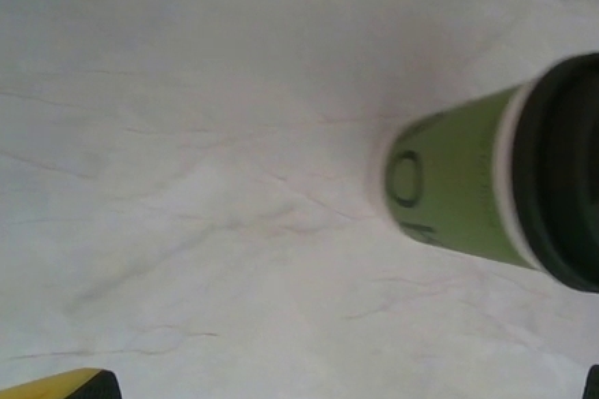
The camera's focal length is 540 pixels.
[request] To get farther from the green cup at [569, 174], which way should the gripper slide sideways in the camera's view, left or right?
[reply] left
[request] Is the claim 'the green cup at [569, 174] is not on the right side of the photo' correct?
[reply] no
